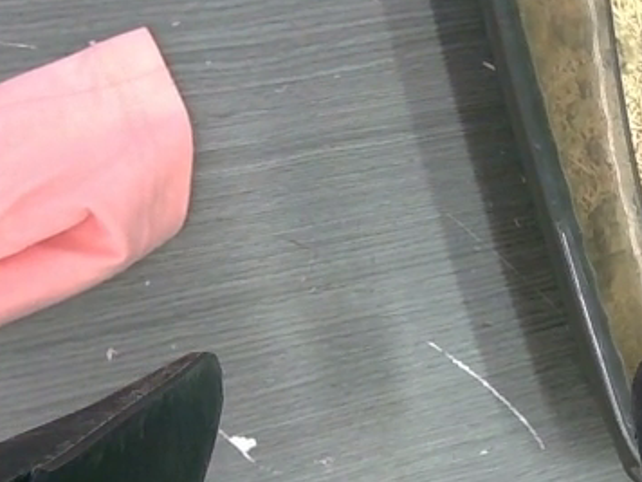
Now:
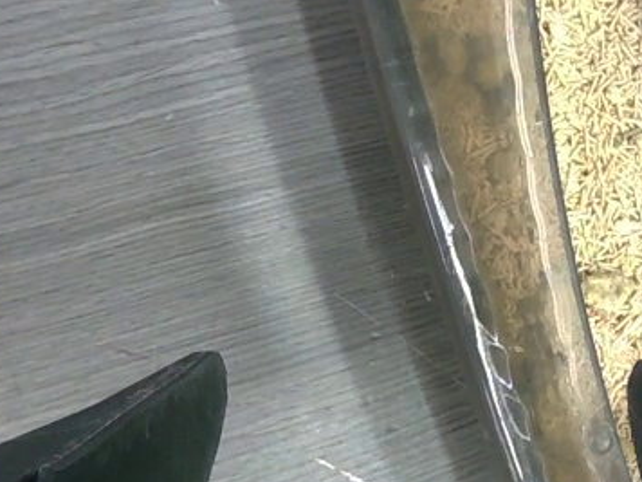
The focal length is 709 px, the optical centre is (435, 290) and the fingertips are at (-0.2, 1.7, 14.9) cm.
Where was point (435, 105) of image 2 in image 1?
[534, 52]
